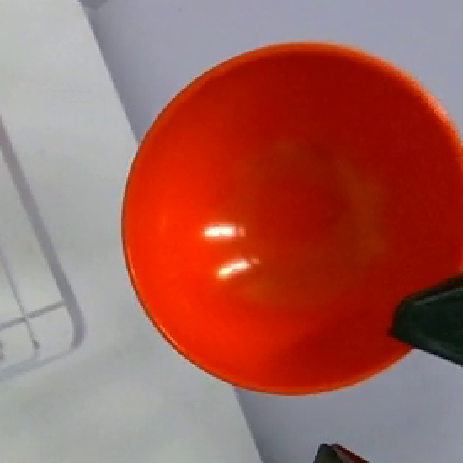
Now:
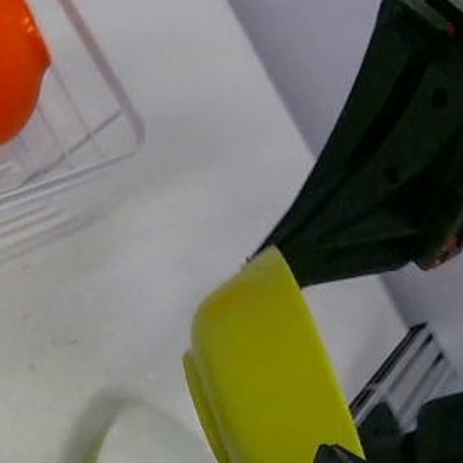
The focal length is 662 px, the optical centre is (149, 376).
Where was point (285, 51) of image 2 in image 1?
hidden
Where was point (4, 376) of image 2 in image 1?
out of view
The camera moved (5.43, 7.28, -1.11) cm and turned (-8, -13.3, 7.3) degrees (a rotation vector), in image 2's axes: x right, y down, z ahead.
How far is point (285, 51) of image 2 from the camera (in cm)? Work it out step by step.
Match in image 1: hidden, so can't triangulate
Depth by eye ≈ 81.3 cm
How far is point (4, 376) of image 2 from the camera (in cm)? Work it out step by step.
Match in image 1: out of view, so can't triangulate
Depth by eye ≈ 46.0 cm
